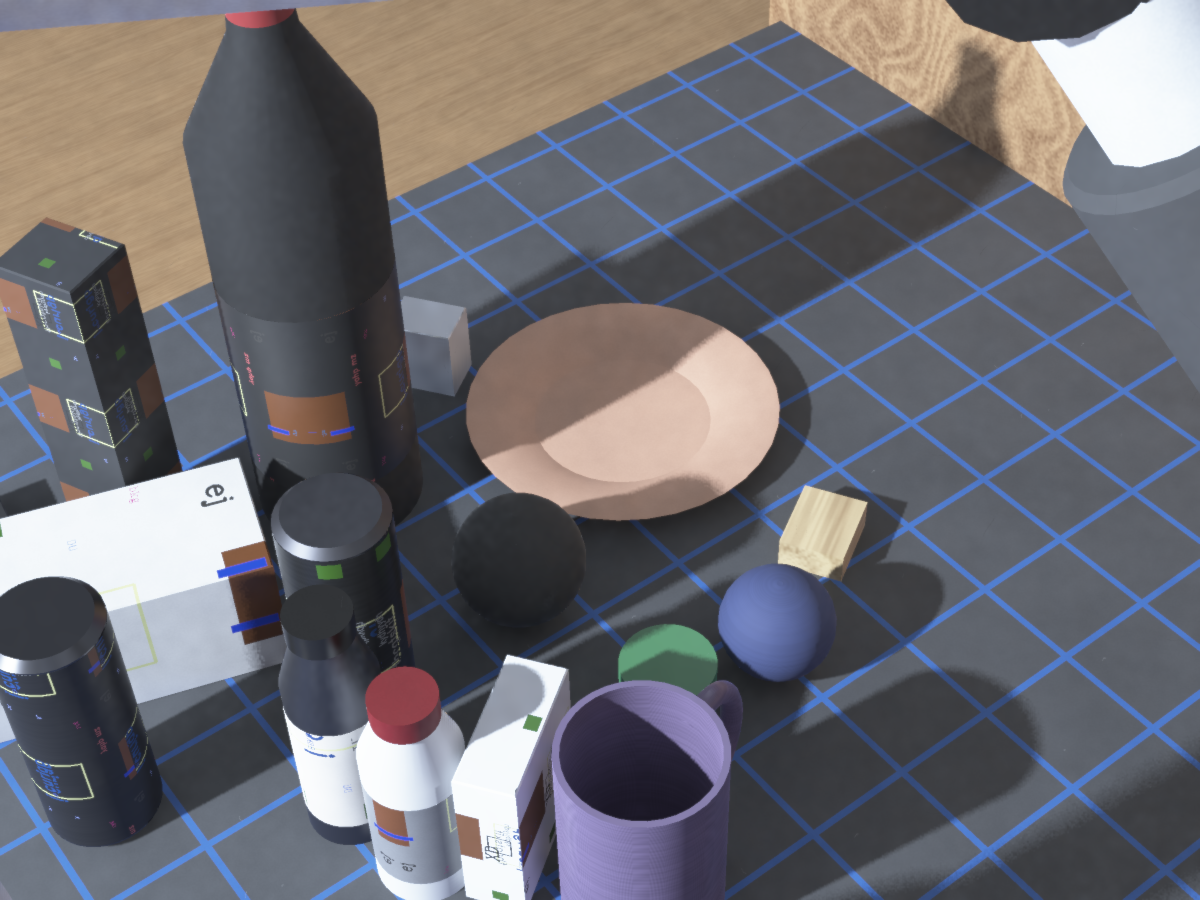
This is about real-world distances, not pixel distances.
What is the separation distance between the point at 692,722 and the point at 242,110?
0.325m

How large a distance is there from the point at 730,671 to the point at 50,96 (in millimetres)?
1773

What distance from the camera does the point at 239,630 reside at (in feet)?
2.967

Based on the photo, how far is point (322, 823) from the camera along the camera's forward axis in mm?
850

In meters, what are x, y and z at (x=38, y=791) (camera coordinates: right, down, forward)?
(-0.250, 0.152, 0.839)

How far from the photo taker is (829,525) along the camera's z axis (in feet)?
3.166

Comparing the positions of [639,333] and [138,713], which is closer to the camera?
[138,713]

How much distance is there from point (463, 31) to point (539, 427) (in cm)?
156.9

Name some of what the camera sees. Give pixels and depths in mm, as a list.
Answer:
- mug [645,777]: 829 mm
- bottle [327,707]: 786 mm

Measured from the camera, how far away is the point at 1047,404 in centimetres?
105.0

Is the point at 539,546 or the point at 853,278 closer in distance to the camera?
the point at 539,546

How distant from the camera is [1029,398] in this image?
1053 millimetres

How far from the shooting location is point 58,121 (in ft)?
7.802

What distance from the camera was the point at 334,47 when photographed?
2.483 metres

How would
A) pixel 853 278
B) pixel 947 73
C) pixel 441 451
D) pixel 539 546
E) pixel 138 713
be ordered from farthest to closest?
pixel 947 73
pixel 853 278
pixel 441 451
pixel 539 546
pixel 138 713

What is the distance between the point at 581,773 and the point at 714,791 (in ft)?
0.266

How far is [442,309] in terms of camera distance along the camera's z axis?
105.1 centimetres

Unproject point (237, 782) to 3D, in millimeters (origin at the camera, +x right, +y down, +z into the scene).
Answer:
(-170, 156, 882)
